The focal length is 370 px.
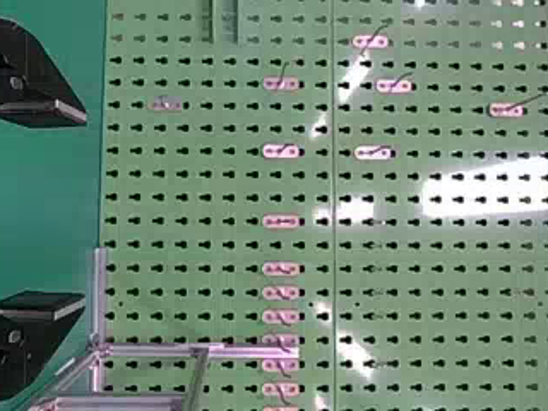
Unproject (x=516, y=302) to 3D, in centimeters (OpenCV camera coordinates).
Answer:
(55.3, 22.2, 89.1)

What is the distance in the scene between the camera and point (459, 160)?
0.896 m

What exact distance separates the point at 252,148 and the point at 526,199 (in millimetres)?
655

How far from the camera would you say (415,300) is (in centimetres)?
86.3

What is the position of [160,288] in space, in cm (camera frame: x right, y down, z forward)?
(-25.3, 18.4, 79.7)

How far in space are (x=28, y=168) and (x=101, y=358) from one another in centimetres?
46.3

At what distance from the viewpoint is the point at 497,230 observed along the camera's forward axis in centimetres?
89.7

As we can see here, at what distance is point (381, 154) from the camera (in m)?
0.875

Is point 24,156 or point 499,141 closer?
point 24,156

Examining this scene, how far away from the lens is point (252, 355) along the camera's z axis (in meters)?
0.782

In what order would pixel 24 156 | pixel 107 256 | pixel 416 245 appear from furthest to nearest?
pixel 416 245 > pixel 107 256 > pixel 24 156

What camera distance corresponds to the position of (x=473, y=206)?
894mm

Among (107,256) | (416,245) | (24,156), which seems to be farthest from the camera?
(416,245)

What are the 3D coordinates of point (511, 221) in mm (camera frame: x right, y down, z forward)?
(547, 38, 902)

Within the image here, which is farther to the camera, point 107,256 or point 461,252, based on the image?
point 461,252

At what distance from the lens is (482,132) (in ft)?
2.987

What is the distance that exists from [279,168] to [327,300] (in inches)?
12.39

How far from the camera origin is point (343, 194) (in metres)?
0.859

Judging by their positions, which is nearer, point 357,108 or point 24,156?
point 24,156

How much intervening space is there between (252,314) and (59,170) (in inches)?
19.61

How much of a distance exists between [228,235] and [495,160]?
0.648m

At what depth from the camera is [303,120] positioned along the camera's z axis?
85.9 cm

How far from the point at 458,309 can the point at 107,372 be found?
798mm
